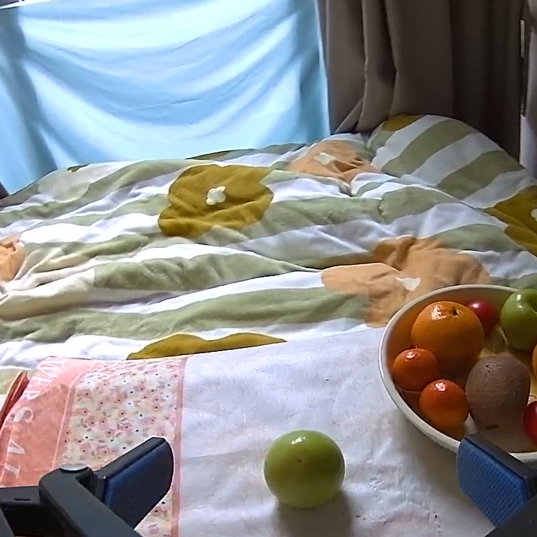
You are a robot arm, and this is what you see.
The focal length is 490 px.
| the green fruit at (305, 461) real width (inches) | 2.1 |
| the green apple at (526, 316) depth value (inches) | 15.3 |
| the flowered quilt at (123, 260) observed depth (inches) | 34.7 |
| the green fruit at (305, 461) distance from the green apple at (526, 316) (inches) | 8.9 |
